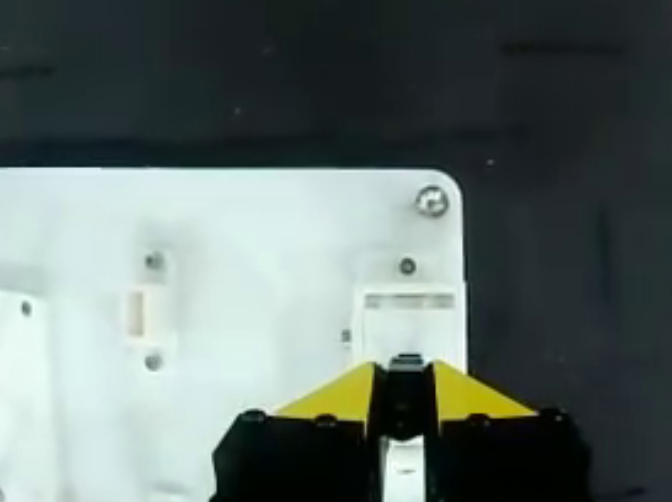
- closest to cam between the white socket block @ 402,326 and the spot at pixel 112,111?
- Pretty sure it's the white socket block @ 402,326.
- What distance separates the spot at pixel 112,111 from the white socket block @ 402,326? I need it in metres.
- approx 0.126 metres
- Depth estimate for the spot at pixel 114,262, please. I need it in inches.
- It's about 6.4 inches away.
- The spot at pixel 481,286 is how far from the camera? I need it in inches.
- Depth: 6.1 inches.
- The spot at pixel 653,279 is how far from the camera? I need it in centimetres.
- Close to 14.8 centimetres.
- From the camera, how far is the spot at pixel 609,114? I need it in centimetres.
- Roughly 15.3 centimetres.
